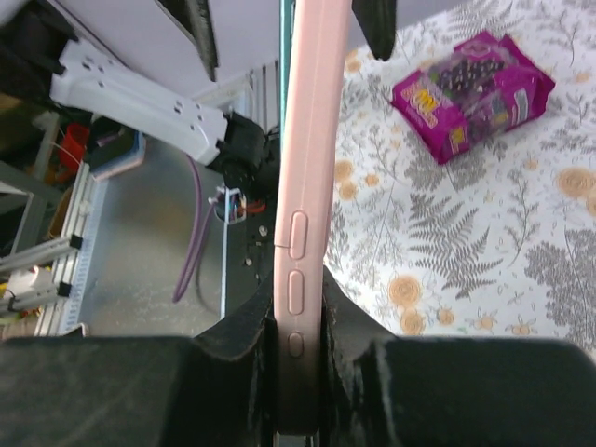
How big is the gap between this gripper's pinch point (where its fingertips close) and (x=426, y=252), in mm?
357

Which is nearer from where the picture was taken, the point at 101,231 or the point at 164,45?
the point at 164,45

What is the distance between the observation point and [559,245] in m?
0.407

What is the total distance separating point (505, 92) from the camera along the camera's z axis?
0.433 meters

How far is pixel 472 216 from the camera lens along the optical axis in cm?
46.1

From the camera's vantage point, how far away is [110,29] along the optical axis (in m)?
0.669

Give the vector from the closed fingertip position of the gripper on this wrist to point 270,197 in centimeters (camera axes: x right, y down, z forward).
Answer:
(-4.9, -6.8, 44.7)

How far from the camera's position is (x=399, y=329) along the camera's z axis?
444 mm

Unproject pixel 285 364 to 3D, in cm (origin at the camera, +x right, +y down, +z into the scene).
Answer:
(-0.4, 3.5, 9.2)

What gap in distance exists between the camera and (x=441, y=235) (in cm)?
46.8

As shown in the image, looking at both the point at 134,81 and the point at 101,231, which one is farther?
the point at 101,231

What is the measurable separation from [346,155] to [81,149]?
7.637ft

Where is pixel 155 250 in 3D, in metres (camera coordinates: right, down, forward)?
(-0.272, 0.042, 0.680)

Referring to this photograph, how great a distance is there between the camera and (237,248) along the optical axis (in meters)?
0.596

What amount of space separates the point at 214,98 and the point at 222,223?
325 mm

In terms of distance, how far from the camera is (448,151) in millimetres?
476

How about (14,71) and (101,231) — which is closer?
(14,71)

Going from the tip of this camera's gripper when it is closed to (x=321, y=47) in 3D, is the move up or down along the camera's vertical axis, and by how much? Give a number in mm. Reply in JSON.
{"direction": "up", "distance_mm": 58}

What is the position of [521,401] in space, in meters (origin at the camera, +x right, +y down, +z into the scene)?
(0.018, 0.015, 0.030)

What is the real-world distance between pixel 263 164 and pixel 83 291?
1.526 ft

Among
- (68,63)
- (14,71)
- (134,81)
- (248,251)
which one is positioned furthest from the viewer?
(248,251)

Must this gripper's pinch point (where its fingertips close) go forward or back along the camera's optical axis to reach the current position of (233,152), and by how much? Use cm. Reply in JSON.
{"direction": "forward", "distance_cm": 33.7}

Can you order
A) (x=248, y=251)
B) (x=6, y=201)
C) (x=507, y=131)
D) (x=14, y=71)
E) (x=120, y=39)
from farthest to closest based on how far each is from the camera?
(x=6, y=201) > (x=120, y=39) > (x=248, y=251) > (x=507, y=131) > (x=14, y=71)

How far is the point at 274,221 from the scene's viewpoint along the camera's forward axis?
1.903 feet

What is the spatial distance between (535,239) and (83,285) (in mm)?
782

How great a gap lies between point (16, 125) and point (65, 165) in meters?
0.446

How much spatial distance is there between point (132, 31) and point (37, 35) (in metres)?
0.354
